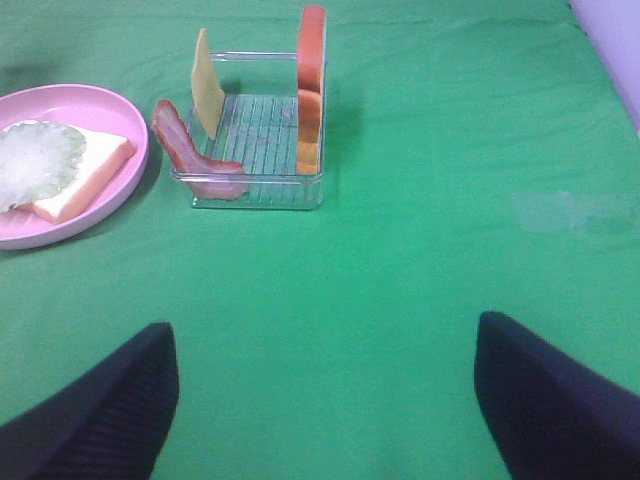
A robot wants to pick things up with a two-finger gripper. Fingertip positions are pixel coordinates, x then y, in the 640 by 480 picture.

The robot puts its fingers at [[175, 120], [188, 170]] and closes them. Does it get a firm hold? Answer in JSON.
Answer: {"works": false, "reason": "slips"}

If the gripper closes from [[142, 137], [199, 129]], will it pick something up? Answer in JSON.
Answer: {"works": true}

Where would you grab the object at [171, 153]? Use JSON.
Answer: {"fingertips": [[217, 150], [244, 206]]}

